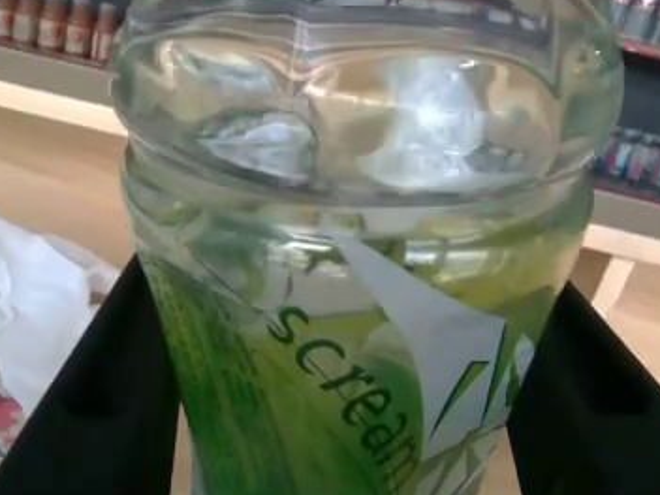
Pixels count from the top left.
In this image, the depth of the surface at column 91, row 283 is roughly 0.41 m.
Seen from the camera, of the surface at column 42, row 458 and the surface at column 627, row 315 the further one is the surface at column 627, row 315.
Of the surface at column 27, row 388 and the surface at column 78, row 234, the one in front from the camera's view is the surface at column 27, row 388.
